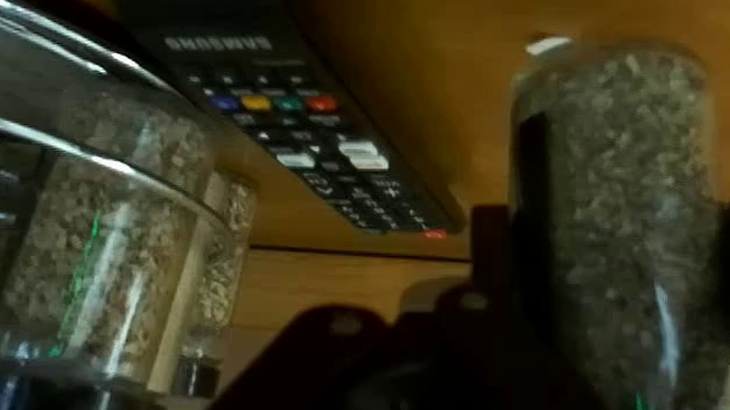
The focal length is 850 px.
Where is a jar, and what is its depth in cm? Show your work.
Location: (611, 110)
Opposite edges: (542, 248), (718, 231)
Size in pixels = √((718 - 542)² + (248 - 231)²) = 177 px
Physical size ≈ 3.1 cm
Distance from the camera = focal length · physical size / size in pixels = 850 · 3.1 / 177 = 14.9 cm
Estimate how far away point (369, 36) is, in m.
0.21
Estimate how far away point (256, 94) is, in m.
0.21
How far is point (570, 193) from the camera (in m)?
0.15
